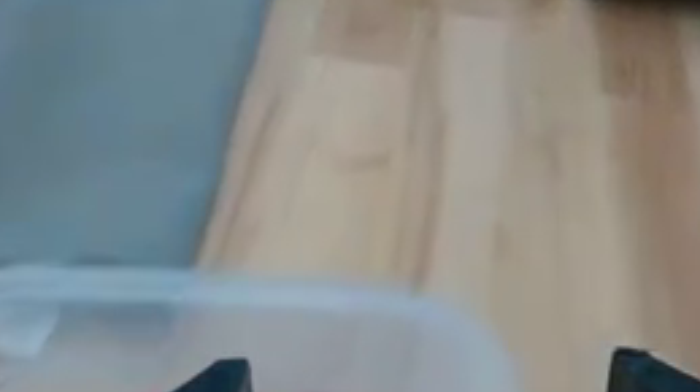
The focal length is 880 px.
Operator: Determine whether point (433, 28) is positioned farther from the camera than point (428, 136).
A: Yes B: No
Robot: A
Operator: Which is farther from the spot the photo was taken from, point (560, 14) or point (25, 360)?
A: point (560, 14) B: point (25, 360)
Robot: A
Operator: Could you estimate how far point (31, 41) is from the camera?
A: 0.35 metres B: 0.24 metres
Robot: A
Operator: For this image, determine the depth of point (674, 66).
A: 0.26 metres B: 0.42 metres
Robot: B
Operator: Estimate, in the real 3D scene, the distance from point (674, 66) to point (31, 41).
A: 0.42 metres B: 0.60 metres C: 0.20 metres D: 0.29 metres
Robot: D
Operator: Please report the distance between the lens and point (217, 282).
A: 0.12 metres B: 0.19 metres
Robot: B
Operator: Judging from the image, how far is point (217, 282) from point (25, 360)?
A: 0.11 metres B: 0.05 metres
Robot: A
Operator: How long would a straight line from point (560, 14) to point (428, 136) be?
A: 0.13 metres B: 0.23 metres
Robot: A
